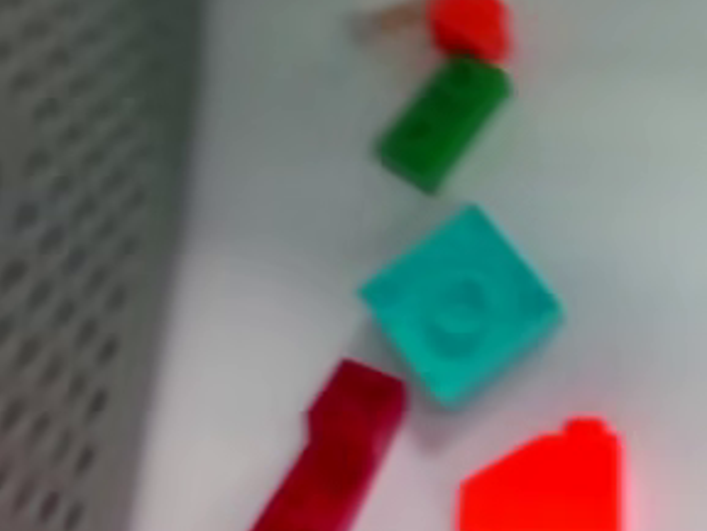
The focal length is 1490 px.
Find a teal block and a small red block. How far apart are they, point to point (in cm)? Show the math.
Teal block: pixel (458, 304), depth: about 30.8 cm
Small red block: pixel (556, 493), depth: about 28.5 cm
Offset across the image: about 3.8 cm
Depth offset = 30.8 - 28.5 = 2.3 cm
Straight-line distance = sqrt(offset across the image^2 + depth offset^2) = sqrt(3.8^2 + 2.3^2) = 4.4 cm
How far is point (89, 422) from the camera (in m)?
0.27
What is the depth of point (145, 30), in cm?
30.9
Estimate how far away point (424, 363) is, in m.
0.30
